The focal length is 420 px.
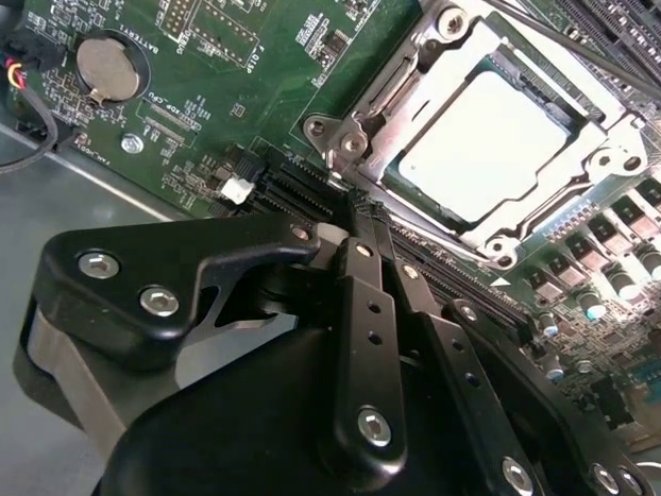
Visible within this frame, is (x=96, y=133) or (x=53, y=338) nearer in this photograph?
(x=53, y=338)

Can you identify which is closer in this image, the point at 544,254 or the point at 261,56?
the point at 261,56

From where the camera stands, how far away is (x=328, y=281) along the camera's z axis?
112 mm

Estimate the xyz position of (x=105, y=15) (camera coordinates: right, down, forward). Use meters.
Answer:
(-0.070, -0.073, 0.129)

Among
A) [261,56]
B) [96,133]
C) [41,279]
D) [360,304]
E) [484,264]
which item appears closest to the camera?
[41,279]

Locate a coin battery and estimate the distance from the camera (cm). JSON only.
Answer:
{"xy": [104, 68], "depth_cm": 13.3}

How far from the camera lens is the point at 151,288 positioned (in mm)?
73

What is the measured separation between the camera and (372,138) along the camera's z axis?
0.140 m

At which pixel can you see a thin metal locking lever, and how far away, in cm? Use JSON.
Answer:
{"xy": [382, 97], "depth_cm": 13.1}

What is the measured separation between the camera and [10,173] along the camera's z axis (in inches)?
5.49

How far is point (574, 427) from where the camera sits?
0.086 metres

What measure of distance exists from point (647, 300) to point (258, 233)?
175 mm

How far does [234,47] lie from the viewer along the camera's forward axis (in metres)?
0.132

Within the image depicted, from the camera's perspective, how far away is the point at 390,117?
0.439ft

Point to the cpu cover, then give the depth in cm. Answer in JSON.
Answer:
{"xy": [459, 39], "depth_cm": 11.9}

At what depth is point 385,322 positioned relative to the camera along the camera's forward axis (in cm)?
9.0

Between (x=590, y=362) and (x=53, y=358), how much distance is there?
226 mm

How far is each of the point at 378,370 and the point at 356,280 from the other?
28 millimetres

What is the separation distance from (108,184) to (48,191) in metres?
0.021

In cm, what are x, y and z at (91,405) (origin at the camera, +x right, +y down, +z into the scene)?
(-3.7, 2.5, 6.5)
